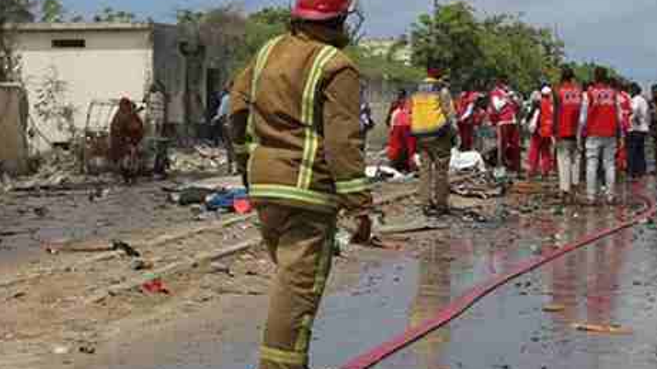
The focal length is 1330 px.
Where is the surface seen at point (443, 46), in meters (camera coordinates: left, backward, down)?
(-5.78, -67.50, -6.94)

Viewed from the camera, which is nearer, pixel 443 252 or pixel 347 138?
pixel 347 138

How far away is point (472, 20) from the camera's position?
6919 centimetres

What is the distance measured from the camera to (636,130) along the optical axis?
85.5 feet

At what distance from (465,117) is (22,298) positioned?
1859 centimetres

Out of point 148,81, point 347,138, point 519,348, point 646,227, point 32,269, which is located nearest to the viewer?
point 347,138

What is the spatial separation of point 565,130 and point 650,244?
16.7 ft

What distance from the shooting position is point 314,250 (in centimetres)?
604

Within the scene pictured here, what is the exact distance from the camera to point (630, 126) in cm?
2564

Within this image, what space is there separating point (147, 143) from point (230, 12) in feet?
71.7

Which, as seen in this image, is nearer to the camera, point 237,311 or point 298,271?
point 298,271

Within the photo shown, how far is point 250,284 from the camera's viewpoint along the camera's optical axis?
1096cm

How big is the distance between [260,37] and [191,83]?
25.6 ft

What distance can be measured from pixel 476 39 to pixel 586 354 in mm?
62566

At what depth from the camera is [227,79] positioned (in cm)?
4464

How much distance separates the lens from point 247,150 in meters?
6.45

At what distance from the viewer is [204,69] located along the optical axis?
4234 centimetres

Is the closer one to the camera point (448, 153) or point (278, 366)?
point (278, 366)

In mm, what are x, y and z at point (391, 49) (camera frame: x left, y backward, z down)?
(-3468, -74490, -7513)

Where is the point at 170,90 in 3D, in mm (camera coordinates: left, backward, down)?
(4697, -39453, -2793)

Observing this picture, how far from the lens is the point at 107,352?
780 cm

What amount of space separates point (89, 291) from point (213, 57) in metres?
33.6

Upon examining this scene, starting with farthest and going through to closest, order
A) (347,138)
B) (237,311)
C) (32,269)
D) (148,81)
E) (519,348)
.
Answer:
(148,81) > (32,269) > (237,311) > (519,348) > (347,138)
